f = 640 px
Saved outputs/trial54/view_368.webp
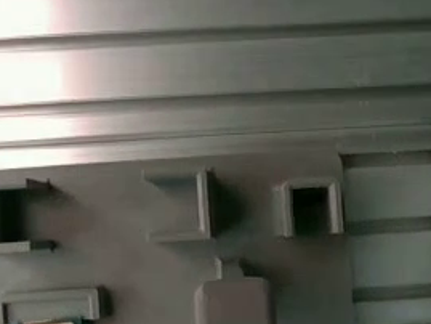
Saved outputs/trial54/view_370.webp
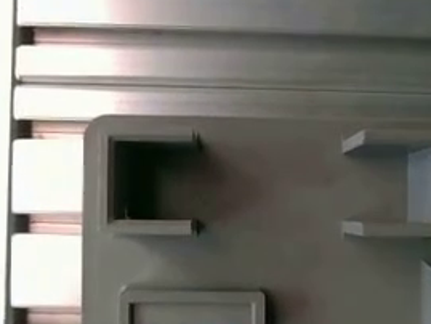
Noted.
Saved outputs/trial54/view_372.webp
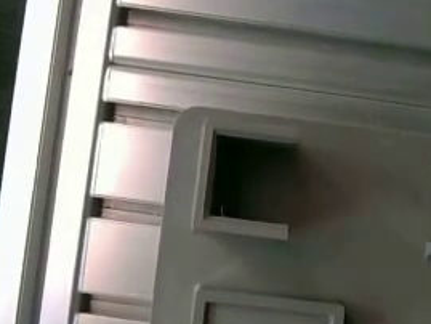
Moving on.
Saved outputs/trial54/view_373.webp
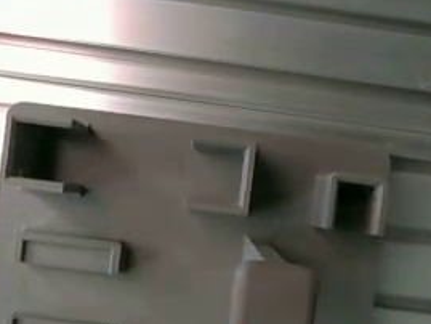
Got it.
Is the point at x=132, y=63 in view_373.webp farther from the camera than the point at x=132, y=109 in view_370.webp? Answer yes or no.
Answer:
Yes.
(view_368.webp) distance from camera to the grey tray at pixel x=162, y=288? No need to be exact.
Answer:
37 centimetres.
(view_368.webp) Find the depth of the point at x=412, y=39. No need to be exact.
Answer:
38 centimetres.
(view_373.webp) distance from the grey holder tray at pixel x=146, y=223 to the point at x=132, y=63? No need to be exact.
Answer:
9 centimetres.
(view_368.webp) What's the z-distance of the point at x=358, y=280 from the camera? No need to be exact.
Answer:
37 centimetres.
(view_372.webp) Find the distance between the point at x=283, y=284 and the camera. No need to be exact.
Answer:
25 centimetres.
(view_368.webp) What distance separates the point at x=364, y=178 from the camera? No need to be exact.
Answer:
38 centimetres.
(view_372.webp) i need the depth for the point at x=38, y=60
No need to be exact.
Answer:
27 centimetres.
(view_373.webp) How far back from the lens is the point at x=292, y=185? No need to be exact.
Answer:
36 centimetres.
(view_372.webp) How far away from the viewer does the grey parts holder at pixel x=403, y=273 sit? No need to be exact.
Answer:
25 centimetres.
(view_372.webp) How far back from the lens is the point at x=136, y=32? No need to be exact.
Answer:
27 centimetres.
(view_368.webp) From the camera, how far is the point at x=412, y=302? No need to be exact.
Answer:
37 centimetres.
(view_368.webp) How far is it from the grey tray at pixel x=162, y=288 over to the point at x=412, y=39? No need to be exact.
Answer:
21 centimetres.
